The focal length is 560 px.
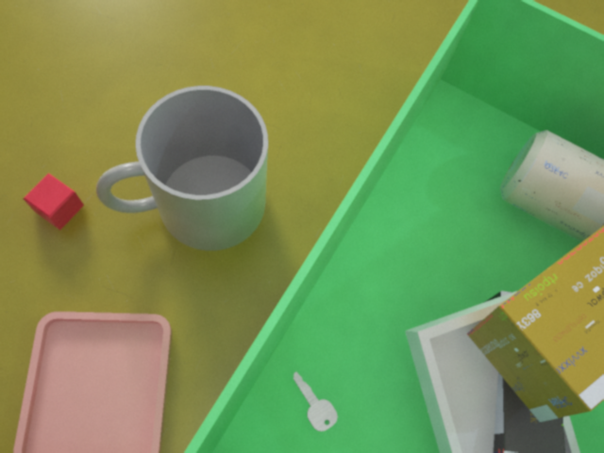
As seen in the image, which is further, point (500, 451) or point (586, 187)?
point (586, 187)

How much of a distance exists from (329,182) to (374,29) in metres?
0.177

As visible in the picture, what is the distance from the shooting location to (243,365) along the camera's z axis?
306 millimetres

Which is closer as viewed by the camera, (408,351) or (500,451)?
(500,451)

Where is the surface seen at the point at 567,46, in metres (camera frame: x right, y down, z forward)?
(0.205, -0.139, 0.434)

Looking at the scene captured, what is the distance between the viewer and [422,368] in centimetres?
37.5

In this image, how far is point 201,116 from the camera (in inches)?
16.81

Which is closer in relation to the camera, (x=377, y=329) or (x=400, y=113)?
(x=400, y=113)

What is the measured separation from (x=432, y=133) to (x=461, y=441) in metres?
0.264

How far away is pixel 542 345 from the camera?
312mm

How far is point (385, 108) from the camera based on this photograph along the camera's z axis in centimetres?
52.1

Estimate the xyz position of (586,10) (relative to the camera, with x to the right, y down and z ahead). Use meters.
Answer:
(0.297, -0.225, 0.586)

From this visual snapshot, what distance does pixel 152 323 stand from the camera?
1.399 feet

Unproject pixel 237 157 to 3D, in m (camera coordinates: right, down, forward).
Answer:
(-0.055, -0.059, 0.476)

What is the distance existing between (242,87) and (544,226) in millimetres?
295

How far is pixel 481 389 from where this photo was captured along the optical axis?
1.294ft

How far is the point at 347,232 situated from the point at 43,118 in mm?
281

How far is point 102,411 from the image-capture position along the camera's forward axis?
40.0 centimetres

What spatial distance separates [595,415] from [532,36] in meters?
0.297

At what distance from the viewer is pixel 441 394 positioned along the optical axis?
1.208ft

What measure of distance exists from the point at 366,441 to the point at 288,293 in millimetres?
154
